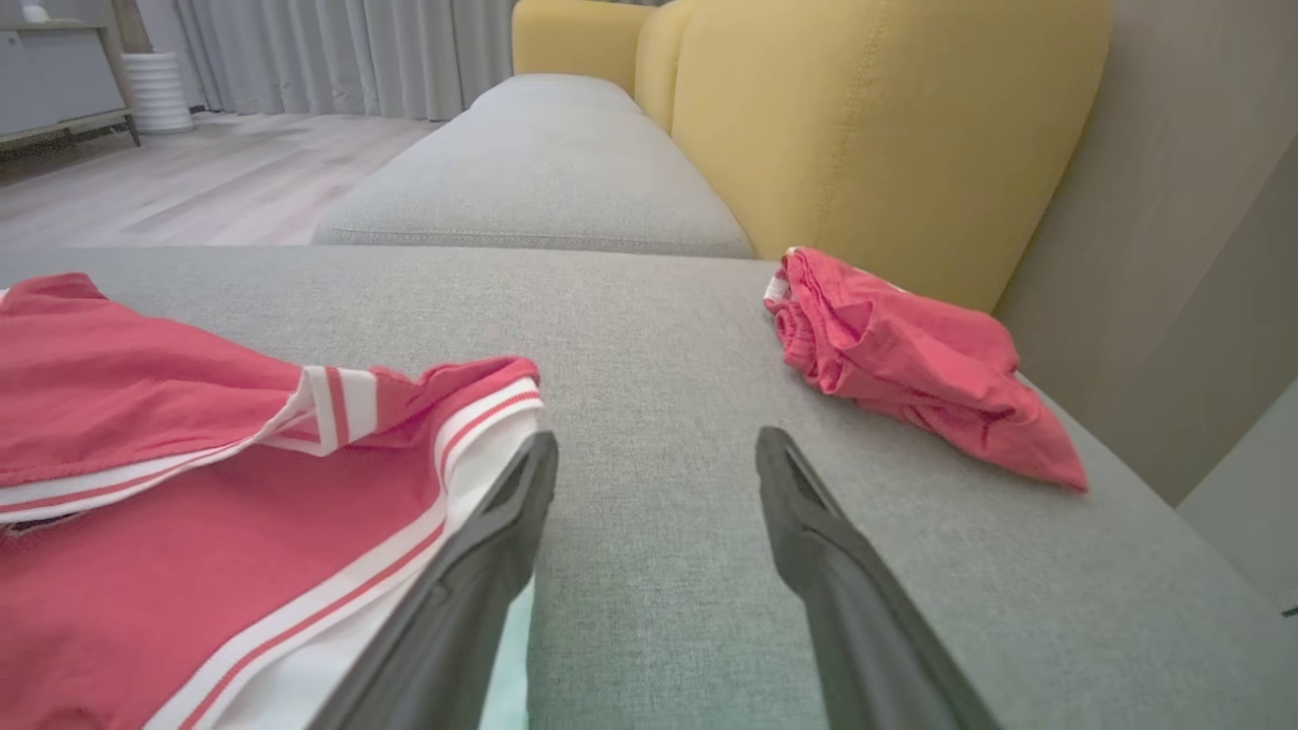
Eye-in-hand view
In the real world, the longest dimension of the garment at pixel 894,351 is about 18.1 cm.
